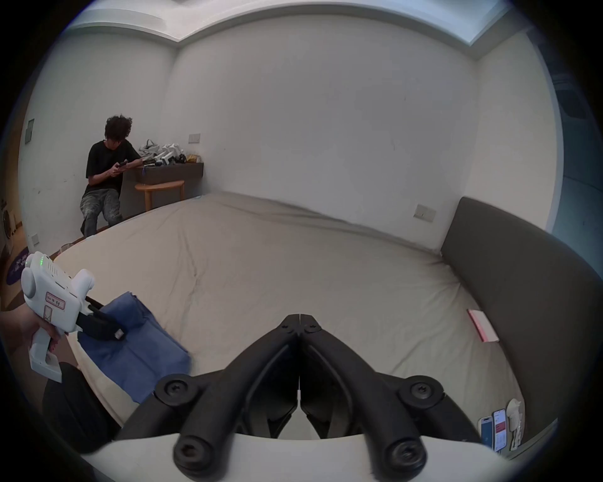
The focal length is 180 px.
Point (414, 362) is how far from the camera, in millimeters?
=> 350 millimeters
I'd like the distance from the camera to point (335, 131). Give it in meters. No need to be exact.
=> 1.11 meters
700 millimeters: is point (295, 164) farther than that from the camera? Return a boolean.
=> true
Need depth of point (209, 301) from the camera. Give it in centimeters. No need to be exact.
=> 44 centimeters
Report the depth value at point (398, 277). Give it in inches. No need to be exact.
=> 29 inches
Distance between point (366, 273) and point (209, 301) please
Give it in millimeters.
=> 610 millimeters
